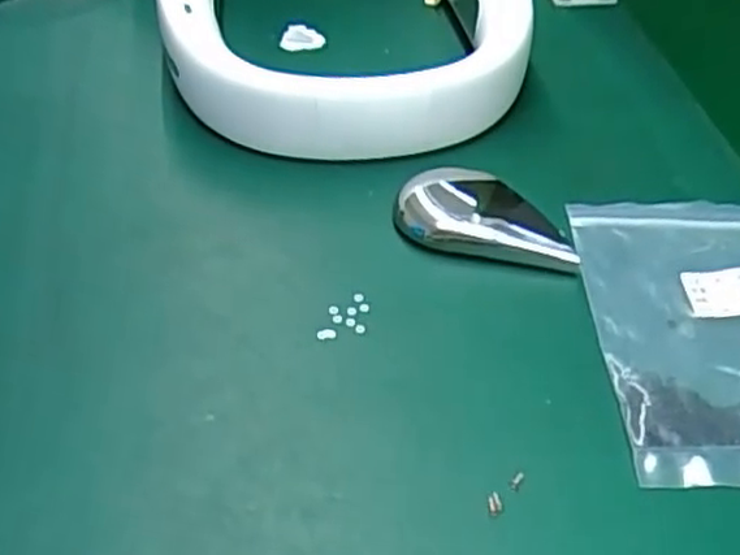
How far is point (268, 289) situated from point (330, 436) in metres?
0.079

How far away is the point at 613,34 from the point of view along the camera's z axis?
20.93 inches

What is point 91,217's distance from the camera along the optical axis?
1.281ft

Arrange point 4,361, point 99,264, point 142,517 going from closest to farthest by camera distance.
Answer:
point 142,517, point 4,361, point 99,264

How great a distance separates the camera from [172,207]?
0.398 metres

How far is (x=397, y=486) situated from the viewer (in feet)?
0.970

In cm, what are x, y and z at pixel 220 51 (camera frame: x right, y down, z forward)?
(-7.1, -10.7, 41.2)

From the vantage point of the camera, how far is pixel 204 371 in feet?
1.077

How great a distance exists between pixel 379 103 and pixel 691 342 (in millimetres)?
171

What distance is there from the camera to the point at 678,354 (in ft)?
1.115

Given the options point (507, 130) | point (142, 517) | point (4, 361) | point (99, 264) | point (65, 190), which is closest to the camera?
point (142, 517)

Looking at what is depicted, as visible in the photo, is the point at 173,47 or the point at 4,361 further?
the point at 173,47

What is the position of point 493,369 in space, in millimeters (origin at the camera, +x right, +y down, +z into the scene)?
(47, 36, 334)

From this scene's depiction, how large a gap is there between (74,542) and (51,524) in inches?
0.42

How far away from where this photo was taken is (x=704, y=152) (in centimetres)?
43.4

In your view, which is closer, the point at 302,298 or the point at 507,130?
the point at 302,298

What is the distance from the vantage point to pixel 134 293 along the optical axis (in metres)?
0.357

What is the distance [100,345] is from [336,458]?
0.106 metres

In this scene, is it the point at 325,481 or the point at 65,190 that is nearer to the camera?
the point at 325,481

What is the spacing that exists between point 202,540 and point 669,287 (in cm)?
21.6

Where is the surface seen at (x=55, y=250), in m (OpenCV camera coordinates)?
(-0.137, -0.012, 0.374)

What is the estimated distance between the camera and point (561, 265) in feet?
1.219

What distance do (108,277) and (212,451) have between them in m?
0.103
